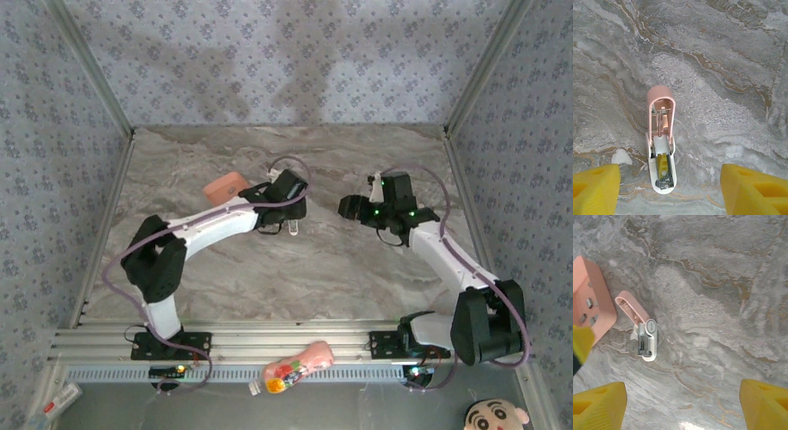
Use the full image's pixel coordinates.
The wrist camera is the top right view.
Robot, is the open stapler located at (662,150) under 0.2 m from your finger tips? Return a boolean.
True
